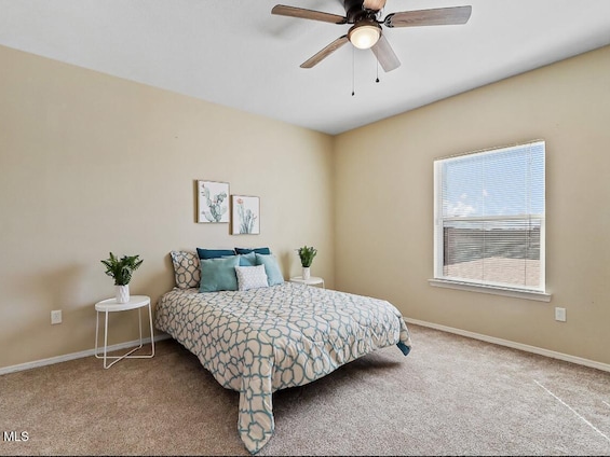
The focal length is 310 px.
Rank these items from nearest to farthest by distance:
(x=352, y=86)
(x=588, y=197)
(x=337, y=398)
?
1. (x=337, y=398)
2. (x=588, y=197)
3. (x=352, y=86)

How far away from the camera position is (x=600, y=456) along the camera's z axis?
1.67 metres

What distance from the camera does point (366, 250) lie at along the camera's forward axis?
4.60m

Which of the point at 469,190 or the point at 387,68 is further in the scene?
the point at 469,190

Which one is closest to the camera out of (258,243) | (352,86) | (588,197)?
(588,197)

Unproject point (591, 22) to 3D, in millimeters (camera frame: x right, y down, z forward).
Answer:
(2135, -1545, 2366)

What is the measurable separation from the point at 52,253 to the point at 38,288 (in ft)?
1.04

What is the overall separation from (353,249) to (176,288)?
8.48 ft

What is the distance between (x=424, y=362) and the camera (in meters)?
2.81

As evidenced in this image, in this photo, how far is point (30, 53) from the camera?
8.86 feet

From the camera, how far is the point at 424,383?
7.98 feet

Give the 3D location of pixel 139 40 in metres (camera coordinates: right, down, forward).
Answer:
(-1.35, -1.54, 2.52)

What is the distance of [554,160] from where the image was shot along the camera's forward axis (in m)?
2.95

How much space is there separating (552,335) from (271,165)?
3.63 meters

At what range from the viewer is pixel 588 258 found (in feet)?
9.06

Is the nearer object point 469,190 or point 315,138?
point 469,190

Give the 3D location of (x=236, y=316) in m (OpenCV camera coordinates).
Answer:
(-0.51, 0.66, 2.32)

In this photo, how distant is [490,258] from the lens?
3.43 metres

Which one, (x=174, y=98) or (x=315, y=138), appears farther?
(x=315, y=138)

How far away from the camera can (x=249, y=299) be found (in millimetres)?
2903

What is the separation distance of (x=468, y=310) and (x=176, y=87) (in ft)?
13.3

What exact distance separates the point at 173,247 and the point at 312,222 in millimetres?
2108

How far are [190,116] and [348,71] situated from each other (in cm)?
185
